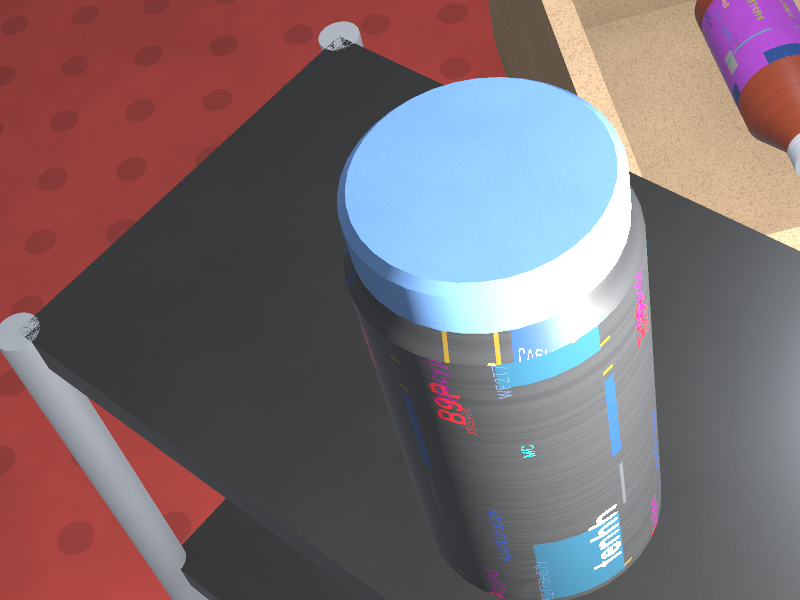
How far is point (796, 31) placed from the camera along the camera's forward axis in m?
0.835

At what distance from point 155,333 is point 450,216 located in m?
0.187

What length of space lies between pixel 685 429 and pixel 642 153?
515 mm

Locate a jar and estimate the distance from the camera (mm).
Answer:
(510,329), 263 mm

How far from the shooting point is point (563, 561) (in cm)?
33.2

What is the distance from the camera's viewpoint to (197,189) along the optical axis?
1.524ft

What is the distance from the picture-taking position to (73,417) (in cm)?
46.9

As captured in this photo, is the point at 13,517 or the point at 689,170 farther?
the point at 689,170

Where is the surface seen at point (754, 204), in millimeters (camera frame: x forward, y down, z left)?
(832, -56, -209)

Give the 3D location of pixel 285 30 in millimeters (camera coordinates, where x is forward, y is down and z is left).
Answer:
(1005, -192, 81)

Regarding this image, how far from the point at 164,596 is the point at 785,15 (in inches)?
19.37

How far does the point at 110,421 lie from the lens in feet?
2.699

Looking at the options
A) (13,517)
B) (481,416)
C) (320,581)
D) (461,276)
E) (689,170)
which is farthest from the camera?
(689,170)

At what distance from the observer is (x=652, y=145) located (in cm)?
87.4

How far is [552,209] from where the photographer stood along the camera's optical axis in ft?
0.859

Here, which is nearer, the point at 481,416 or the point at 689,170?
the point at 481,416

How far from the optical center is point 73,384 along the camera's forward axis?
0.440 metres

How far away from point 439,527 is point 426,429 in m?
0.052
